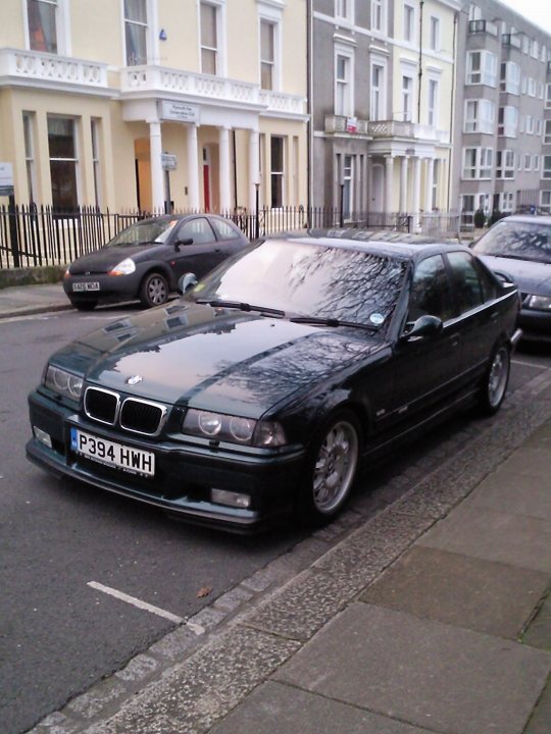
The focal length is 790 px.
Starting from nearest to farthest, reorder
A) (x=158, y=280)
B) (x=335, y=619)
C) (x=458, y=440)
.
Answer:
1. (x=335, y=619)
2. (x=458, y=440)
3. (x=158, y=280)

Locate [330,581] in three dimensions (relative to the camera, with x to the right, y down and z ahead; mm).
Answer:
(277, 1090, 4012)

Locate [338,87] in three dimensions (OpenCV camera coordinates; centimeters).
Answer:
(263, -1175, 3316)

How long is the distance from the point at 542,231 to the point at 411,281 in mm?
6603

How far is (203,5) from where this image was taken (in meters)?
25.0

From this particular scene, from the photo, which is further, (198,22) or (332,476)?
(198,22)

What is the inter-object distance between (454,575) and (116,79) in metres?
20.6

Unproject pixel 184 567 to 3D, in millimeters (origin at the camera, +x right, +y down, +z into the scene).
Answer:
(-472, 1036, 4082)

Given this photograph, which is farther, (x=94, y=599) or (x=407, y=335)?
(x=407, y=335)

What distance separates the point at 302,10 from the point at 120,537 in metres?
29.3

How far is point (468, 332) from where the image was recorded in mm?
6332

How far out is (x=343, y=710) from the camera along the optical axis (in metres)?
2.93

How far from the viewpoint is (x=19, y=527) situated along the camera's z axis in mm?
4434

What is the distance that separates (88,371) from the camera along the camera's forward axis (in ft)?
15.1

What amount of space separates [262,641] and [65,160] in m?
19.4

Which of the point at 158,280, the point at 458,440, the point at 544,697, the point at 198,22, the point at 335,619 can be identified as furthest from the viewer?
the point at 198,22

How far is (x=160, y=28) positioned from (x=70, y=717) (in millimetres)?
23068

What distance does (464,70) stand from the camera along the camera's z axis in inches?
1822

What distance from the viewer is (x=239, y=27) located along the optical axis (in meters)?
26.4

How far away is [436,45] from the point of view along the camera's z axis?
1619 inches

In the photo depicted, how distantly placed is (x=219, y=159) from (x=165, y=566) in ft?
78.3

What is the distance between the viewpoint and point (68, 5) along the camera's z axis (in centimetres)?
1998
